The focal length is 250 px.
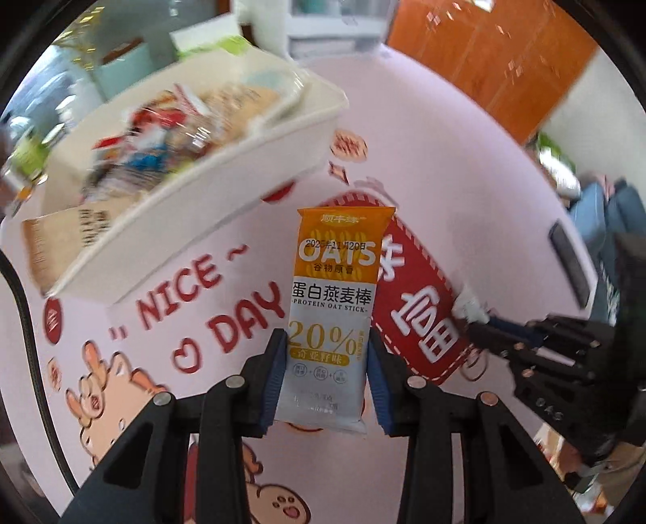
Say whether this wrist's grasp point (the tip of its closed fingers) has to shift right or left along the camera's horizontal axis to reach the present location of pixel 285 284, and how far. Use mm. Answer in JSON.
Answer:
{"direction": "left", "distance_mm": 30}

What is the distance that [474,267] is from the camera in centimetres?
23.5

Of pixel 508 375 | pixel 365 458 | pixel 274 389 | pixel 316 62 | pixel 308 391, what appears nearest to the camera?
pixel 274 389

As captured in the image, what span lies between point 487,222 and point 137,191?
15.22 inches

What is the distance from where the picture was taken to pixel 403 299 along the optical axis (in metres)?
0.21

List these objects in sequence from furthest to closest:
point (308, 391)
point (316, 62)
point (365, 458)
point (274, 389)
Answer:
point (316, 62) → point (365, 458) → point (308, 391) → point (274, 389)

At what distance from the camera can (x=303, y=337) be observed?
0.11 m

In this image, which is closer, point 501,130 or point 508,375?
point 508,375

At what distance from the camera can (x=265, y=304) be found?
0.20 metres

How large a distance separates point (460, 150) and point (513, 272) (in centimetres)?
19.7

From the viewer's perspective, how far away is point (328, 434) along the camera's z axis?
0.17 metres

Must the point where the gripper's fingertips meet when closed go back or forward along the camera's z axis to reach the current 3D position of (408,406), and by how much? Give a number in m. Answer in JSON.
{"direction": "back", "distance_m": 0.063}

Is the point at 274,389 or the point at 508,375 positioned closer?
the point at 274,389

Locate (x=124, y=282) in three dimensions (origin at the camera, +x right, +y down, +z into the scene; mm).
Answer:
(-177, 8, 172)

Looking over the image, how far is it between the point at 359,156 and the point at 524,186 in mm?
312

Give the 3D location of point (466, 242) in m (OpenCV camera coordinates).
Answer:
(0.164, -0.035, 0.244)

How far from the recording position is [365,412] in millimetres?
179

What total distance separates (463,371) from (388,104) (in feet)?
1.26

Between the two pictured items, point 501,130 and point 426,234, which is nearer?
point 426,234

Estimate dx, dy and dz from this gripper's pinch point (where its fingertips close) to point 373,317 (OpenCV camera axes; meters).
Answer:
(0.045, 0.003, 0.079)

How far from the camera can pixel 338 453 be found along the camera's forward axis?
0.17m

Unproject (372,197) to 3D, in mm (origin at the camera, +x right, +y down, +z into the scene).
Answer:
(53, -79, 247)

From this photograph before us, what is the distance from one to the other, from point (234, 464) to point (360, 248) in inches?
3.77

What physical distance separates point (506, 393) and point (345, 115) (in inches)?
15.86

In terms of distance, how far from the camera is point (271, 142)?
0.17 metres

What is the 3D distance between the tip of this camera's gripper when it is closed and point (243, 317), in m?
0.09

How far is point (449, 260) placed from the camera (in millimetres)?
234
